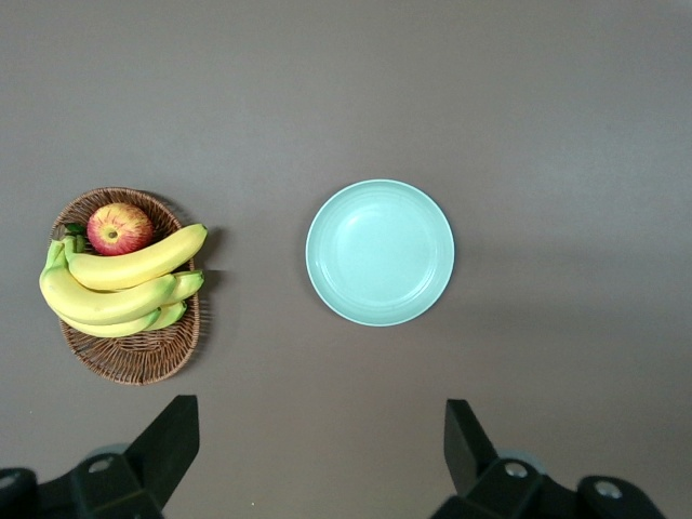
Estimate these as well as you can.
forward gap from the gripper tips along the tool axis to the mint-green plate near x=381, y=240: 42.2cm
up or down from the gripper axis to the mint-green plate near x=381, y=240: up
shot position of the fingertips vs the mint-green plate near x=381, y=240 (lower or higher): lower
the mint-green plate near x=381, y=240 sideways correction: 5.3cm to the right
